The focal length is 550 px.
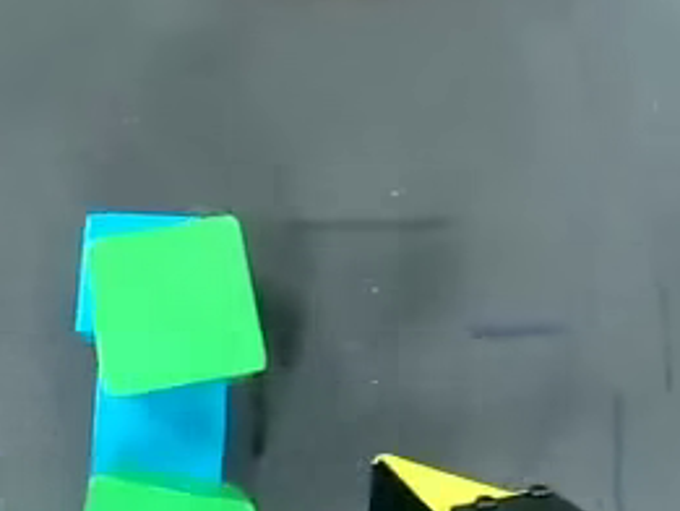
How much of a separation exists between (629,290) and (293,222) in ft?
0.43

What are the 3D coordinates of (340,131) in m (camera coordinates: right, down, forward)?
(0.001, -0.041, 0.181)

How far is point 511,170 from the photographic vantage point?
194mm

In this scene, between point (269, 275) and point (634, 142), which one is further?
point (634, 142)

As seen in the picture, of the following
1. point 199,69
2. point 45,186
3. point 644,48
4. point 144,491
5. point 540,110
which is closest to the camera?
point 144,491

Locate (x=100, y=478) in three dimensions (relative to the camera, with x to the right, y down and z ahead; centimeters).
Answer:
(-4.0, 3.9, 8.3)

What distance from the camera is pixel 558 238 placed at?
191 millimetres

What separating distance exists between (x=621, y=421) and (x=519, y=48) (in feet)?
0.49

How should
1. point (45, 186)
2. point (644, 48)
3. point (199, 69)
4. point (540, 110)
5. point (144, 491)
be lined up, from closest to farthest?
point (144, 491)
point (45, 186)
point (199, 69)
point (540, 110)
point (644, 48)

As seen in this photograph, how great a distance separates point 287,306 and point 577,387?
10.5 centimetres

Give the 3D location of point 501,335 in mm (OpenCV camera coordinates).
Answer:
(54, 25, 174)

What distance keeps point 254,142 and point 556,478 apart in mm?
150

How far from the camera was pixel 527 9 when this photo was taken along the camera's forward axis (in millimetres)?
224

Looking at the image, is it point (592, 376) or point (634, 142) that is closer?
point (592, 376)

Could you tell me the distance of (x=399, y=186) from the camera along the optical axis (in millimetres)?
181

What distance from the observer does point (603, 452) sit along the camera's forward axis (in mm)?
173

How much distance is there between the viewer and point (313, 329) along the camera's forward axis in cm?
16.0

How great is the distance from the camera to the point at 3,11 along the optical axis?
167 mm

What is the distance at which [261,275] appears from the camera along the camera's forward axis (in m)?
0.16

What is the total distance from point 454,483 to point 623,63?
0.22 meters

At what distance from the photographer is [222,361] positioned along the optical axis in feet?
0.31

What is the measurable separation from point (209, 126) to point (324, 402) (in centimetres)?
9.3
